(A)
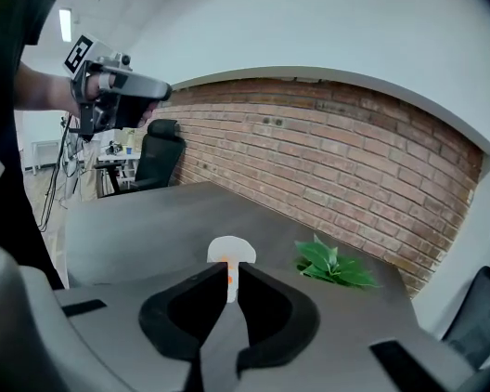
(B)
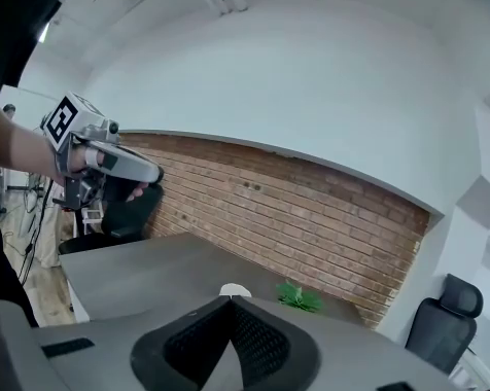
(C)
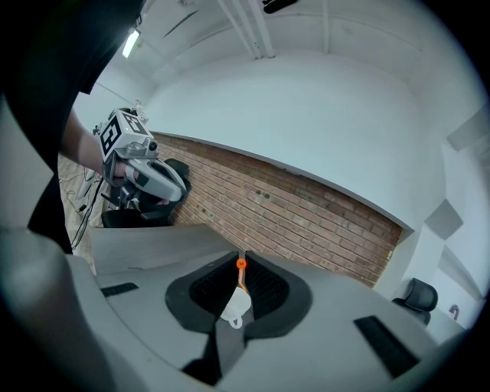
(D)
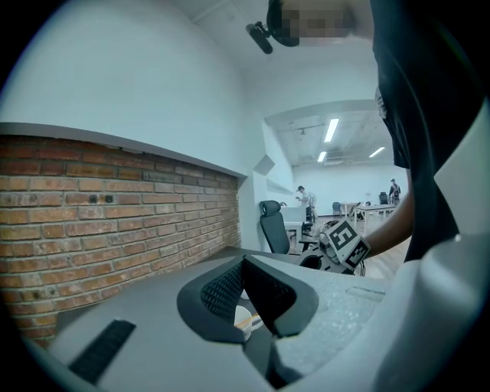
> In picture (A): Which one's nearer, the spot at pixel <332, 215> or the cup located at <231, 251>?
the cup located at <231, 251>
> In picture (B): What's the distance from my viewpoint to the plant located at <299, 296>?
42.6 centimetres
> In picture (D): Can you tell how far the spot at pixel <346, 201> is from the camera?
439.7 centimetres
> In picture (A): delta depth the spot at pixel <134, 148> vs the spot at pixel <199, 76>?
81.9 centimetres
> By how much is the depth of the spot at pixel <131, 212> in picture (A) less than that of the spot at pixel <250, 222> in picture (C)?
41.8 centimetres
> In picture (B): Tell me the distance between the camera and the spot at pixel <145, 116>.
112.9 centimetres
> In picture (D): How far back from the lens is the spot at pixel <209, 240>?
82.9 centimetres
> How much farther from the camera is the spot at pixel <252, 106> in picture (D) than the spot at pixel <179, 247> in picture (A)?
88.2 centimetres
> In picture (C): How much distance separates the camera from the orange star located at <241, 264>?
10.0 centimetres
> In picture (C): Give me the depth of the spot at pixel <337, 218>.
62.4 centimetres
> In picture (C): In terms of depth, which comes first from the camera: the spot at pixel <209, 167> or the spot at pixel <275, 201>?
the spot at pixel <275, 201>
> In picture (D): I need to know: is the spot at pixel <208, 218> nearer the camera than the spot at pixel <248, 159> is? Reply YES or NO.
YES
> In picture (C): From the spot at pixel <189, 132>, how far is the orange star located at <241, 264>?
131.1 centimetres
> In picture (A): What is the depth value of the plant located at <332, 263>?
24.2 centimetres
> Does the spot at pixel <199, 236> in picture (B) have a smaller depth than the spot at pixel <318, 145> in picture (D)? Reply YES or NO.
YES
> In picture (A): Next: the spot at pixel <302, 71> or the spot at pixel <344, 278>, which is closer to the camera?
the spot at pixel <344, 278>
